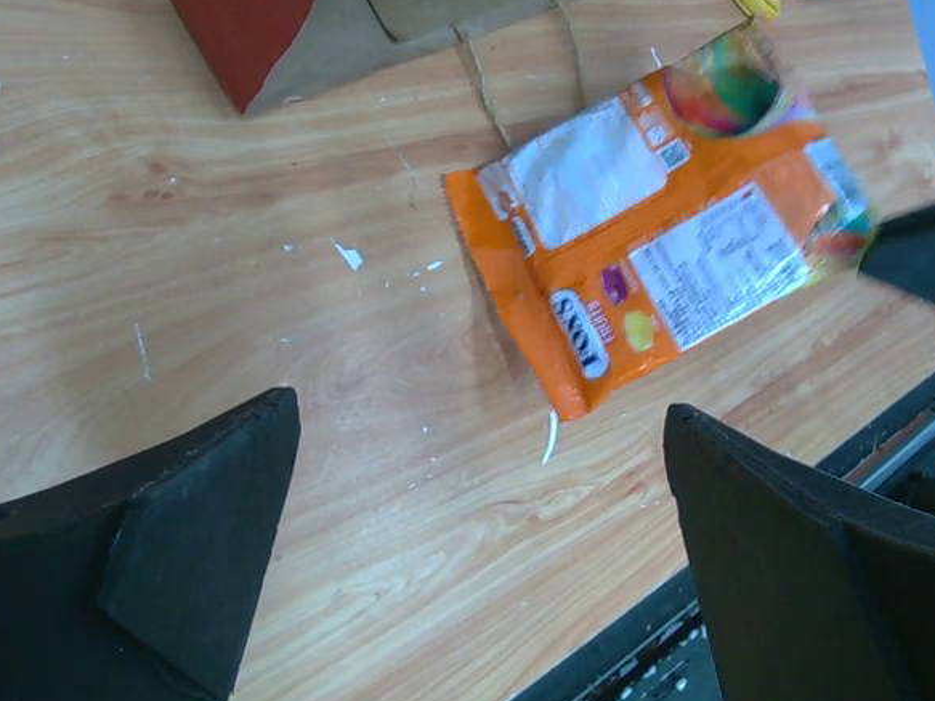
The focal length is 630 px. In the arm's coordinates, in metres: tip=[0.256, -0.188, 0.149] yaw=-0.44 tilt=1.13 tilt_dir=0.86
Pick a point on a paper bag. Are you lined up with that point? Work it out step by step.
Paper bag: pixel (291, 20)
Spot straight below the gripper: (317, 423)
Gap right in the image ≈ -0.043 m
Gap up in the image ≈ 0.119 m
Image right, in the arm's axes = (cos(yaw), sin(yaw)) = (cos(-0.44), sin(-0.44)) = (0.905, -0.426)
Image up, in the arm's axes = (-sin(yaw), cos(yaw)) = (0.426, 0.905)
Move = gap right * image right + gap up * image up = -0.043 * (0.905, -0.426) + 0.119 * (0.426, 0.905) = (0.012, 0.126) m
Goal = tip + move = (0.256, -0.188) + (0.012, 0.126) = (0.268, -0.062) m
Distance to move = sqrt(0.012^2 + 0.126^2) = 0.127 m
Lined up (within 0.02 m)? 0.127 >= 0.02, so no
